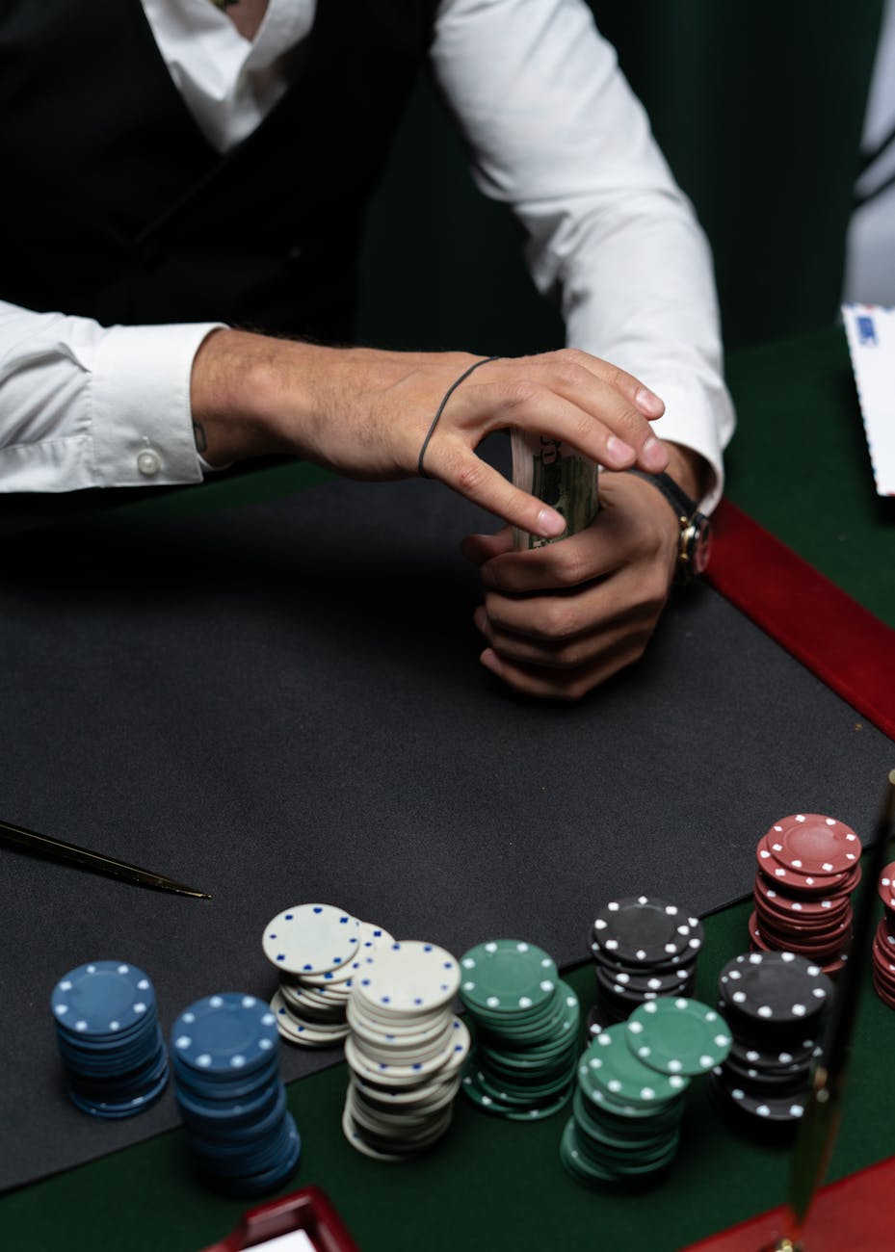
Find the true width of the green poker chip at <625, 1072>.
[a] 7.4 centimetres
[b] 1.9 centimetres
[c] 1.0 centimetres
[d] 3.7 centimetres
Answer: d
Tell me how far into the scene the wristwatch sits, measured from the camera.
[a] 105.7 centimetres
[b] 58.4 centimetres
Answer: a
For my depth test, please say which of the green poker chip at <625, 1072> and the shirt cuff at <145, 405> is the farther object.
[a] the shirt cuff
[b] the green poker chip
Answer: a
